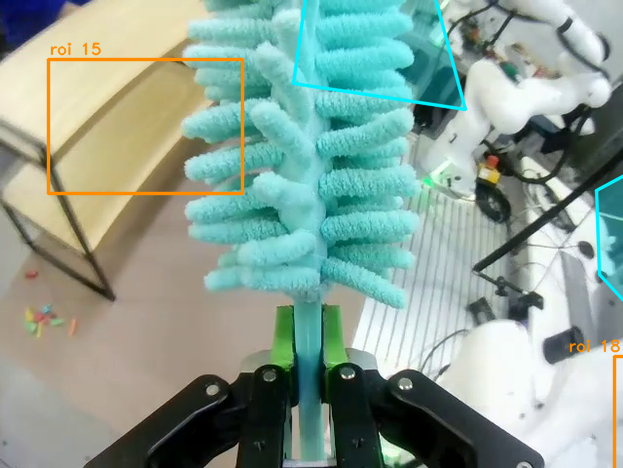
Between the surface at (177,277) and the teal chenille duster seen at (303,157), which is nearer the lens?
teal chenille duster seen at (303,157)
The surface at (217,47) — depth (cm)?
10.0
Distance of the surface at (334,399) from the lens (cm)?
9.4
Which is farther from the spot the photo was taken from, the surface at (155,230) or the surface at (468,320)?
surface at (468,320)
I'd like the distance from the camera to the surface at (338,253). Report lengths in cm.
12.0
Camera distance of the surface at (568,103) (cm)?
83.2
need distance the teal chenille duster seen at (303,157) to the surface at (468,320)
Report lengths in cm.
94.1
